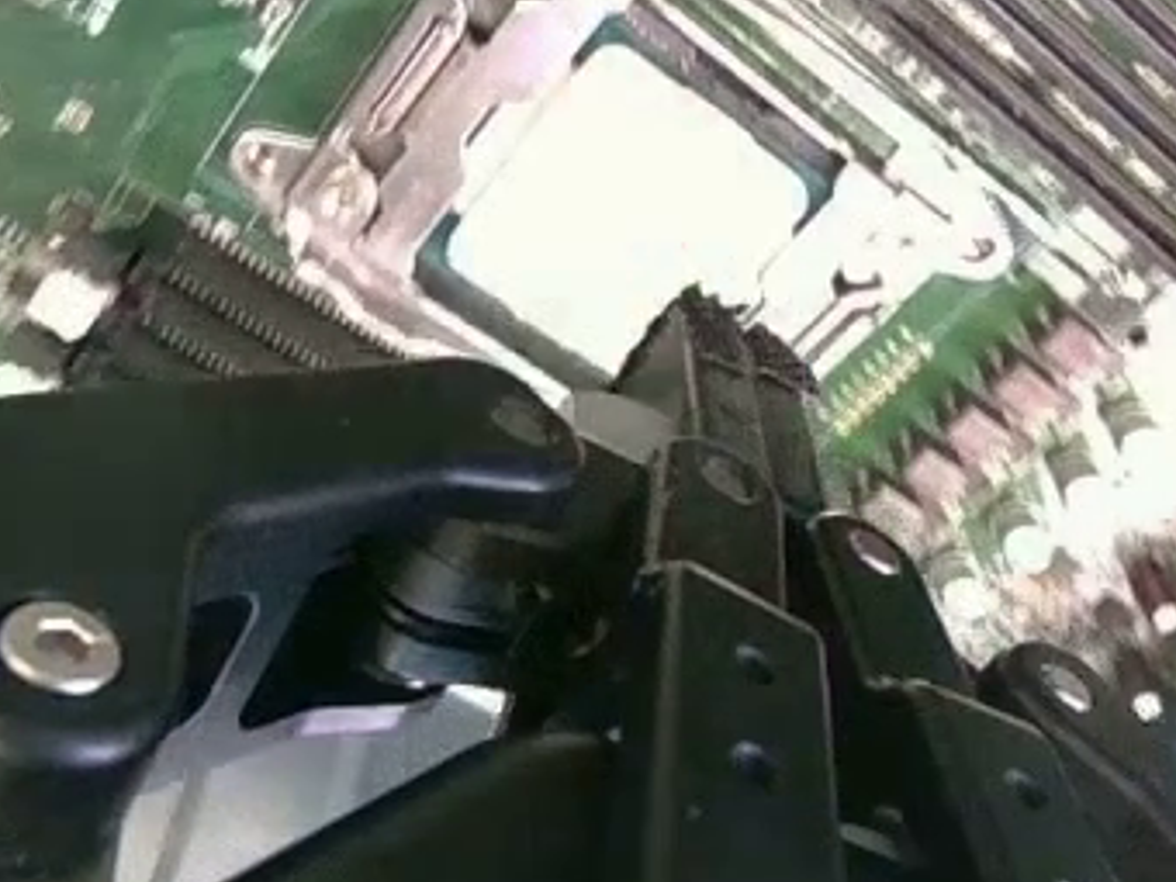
Let me know whether the cpu near (620, 191) exceeds 8.7cm in width.
=> No.
